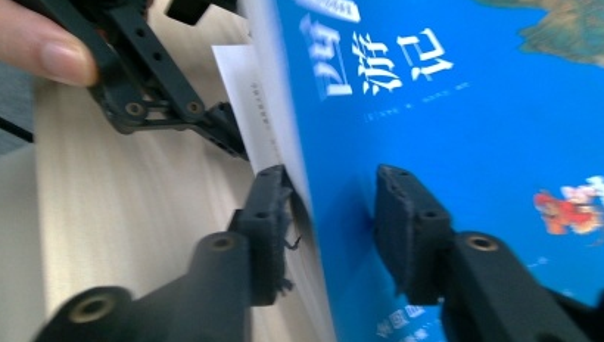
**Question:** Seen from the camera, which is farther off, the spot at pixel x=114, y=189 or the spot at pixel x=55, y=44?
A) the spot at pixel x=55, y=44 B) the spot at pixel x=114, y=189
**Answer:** B

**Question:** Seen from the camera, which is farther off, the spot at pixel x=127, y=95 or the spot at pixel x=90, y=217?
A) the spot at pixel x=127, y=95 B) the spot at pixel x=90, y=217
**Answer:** B

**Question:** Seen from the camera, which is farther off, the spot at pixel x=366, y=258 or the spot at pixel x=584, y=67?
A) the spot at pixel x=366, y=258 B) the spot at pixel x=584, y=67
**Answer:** B

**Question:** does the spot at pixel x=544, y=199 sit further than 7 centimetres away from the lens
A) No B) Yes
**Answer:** B

